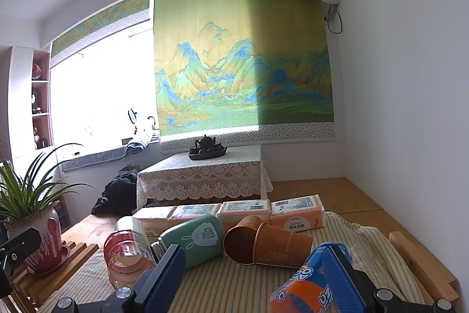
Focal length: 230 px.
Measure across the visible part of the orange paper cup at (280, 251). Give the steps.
Real size ≈ 5.6 cm
Edge pixels: (277, 265), (287, 230)
Size in pixels = √((287 - 277)² + (265 - 230)²) = 36 px
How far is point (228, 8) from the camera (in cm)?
139.1
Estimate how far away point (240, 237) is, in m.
0.360
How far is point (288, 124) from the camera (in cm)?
171.2
